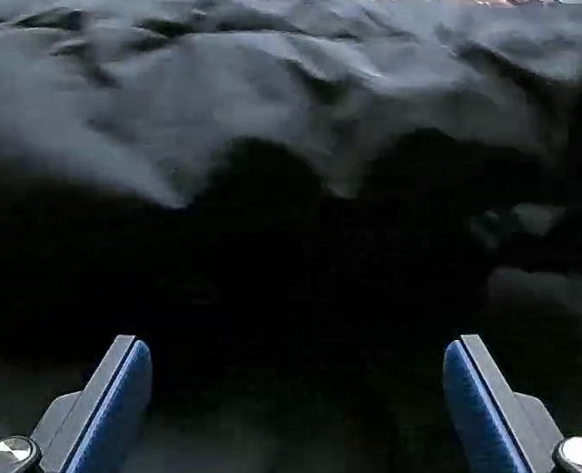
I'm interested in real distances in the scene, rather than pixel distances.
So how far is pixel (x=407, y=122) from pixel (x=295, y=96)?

3.7 cm

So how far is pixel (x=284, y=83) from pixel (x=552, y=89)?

9.9 cm

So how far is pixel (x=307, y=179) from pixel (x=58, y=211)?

7.7 cm

